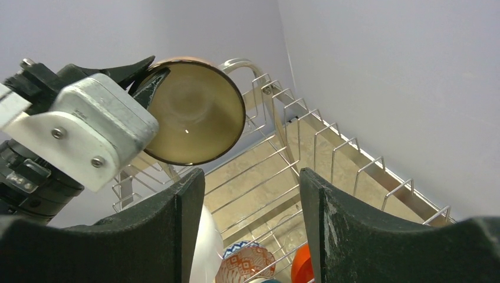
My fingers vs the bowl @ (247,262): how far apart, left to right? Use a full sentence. In the left-right direction, the bowl @ (247,262) is displaced from the claw by 0.012 m left.
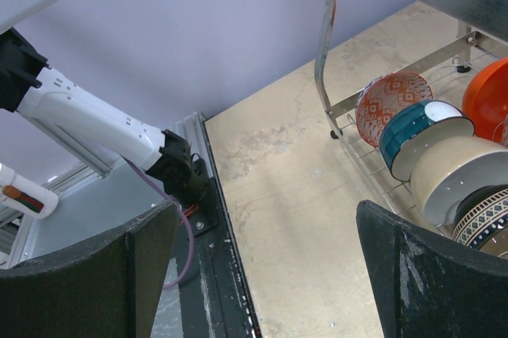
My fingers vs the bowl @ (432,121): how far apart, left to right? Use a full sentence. In the left-right direction, the bowl @ (432,121) is displaced from the claw by 0.185 m right.
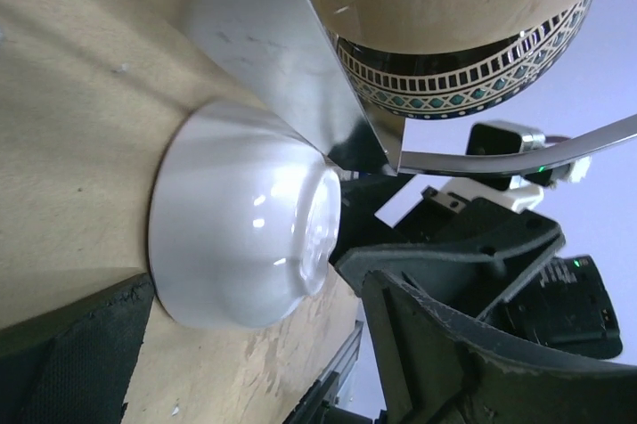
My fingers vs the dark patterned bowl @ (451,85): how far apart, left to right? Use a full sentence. In the left-right direction, the dark patterned bowl @ (451,85) is displaced from the claw by 0.074 m right.
